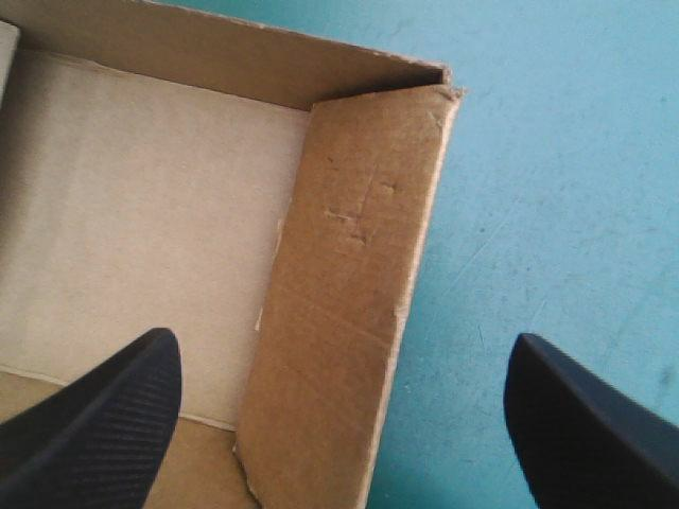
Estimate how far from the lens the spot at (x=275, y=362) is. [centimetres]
24.2
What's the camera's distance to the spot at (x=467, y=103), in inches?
11.4
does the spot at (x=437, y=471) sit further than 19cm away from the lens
Yep.
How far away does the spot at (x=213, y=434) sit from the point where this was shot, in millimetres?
270
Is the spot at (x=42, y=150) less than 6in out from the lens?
Nope.
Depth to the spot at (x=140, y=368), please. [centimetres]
9.9
